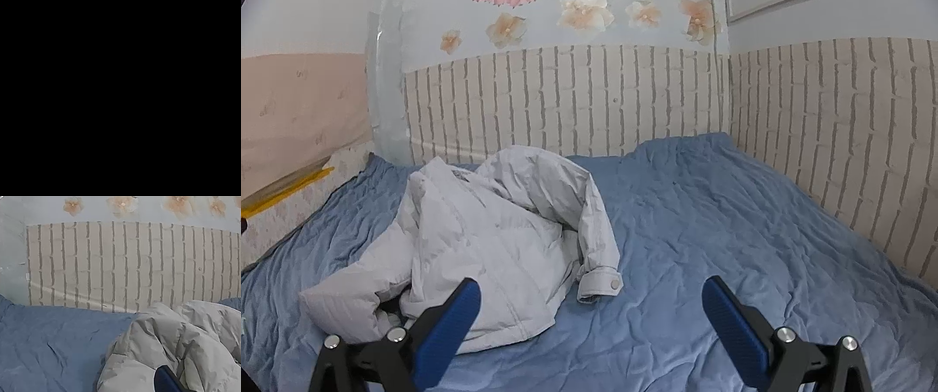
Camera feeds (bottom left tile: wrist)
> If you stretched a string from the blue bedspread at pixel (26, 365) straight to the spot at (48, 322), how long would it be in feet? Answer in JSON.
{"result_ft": 1.7}
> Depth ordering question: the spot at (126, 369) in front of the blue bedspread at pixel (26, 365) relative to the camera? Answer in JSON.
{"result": true}
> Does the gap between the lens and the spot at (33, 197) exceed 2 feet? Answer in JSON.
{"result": true}
